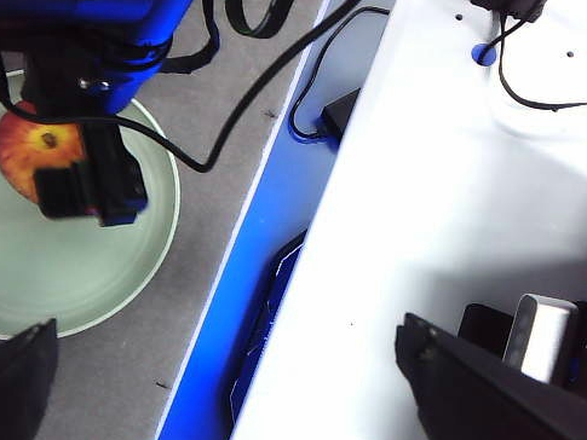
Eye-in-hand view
Gripper needs to go left or right to reach the green plate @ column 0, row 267? Use a full sentence.

Compared with the jaws, the green plate is off to the left.

How far are the pincers' tips from the apple? No need to be exact. Use a full sentence.

The distance separating the apple from the fingertips is 30 centimetres.

Moving forward 50 centimetres along where it's aimed, does the hand stay short of the green plate?

No.

